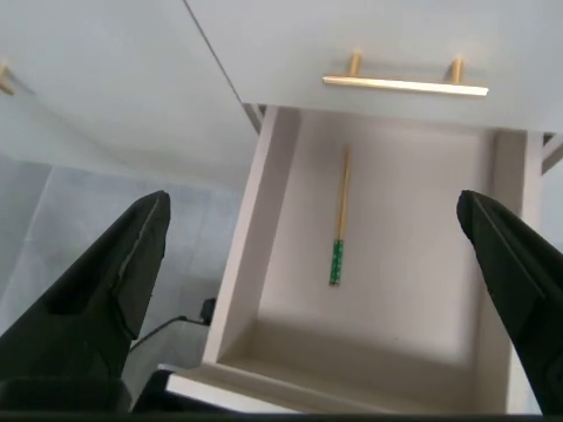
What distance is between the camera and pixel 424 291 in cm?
55.3

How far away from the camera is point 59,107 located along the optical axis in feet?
2.094

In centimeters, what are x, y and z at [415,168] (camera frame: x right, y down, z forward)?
(20.5, -6.5, 58.6)

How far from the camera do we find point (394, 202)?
23.11 inches

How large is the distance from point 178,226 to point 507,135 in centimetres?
81.4

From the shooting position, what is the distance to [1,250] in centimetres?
109.7

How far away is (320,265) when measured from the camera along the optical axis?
23.60 inches

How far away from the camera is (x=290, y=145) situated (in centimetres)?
60.8

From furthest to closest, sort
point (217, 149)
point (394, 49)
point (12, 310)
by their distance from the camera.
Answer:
point (12, 310) → point (217, 149) → point (394, 49)

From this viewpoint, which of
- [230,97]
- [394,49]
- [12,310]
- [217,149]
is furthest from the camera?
[12,310]

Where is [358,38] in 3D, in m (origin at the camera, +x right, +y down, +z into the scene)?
(0.062, -0.141, 0.312)

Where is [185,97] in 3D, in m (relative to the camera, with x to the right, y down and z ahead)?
(-0.121, -0.143, 0.491)

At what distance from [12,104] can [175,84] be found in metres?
0.404

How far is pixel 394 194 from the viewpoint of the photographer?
589 millimetres

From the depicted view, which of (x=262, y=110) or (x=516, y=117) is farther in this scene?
(x=262, y=110)

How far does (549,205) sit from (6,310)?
4.405 feet

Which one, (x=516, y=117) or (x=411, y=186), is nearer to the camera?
(x=516, y=117)

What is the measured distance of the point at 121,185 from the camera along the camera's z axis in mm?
1137

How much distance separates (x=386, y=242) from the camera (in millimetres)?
580

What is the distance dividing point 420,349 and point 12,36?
0.644 metres

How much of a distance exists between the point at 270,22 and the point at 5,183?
106.4 centimetres

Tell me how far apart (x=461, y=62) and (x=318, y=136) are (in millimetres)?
334

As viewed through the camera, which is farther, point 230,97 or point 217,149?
point 217,149
